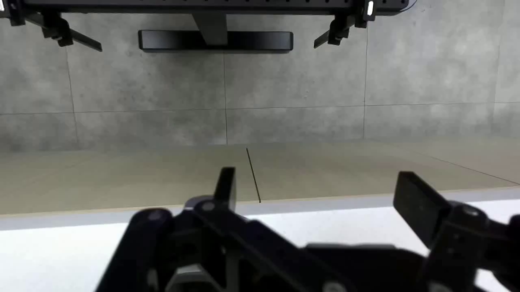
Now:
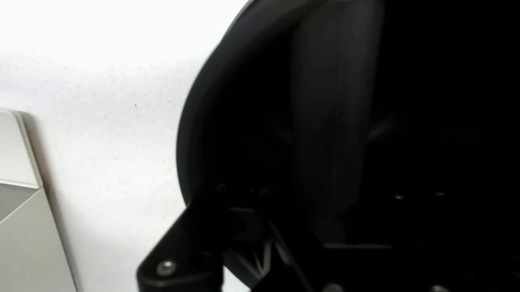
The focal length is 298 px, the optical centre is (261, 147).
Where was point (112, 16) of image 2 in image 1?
[65, 259]
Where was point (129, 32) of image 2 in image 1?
[77, 267]
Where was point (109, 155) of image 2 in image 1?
out of view
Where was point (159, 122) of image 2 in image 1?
out of view
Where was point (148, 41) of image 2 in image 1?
[92, 270]
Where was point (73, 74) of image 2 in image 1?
out of view
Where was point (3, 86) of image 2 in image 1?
out of view
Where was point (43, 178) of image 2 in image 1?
out of view
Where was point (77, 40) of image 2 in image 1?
[37, 280]
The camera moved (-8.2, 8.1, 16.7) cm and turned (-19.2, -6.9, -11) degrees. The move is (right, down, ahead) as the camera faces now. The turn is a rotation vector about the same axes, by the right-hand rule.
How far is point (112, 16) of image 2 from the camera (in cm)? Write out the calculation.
In image 1: (65, 259)
Lens distortion: small
Without the rotation = (65, 259) rotated by (19.2, 6.9, 11) degrees = (113, 120)
Shift in y = 120 − 16 = 104 px
Pixels from centre = 120 − 147 = -27 px
Depth = (focal length × move down − pixels from centre × move ahead) ÷ shift = (298 × 8.1 − (-27) × 16.7) ÷ 104 = (2413.8 − (-450.9)) ÷ 104 = 2864.7 ÷ 104 = 27.5 cm
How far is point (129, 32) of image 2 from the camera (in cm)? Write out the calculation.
In image 1: (77, 267)
Lens distortion: small
Without the rotation = (77, 267) rotated by (19.2, 6.9, 11) degrees = (123, 129)
Shift in y = 129 − 32 = 97 px
Pixels from centre = 129 − 147 = -18 px
Depth = (focal length × move down − pixels from centre × move ahead) ÷ shift = (298 × 8.1 − (-18) × 16.7) ÷ 97 = (2413.8 − (-300.6)) ÷ 97 = 2714.4 ÷ 97 = 28.0 cm
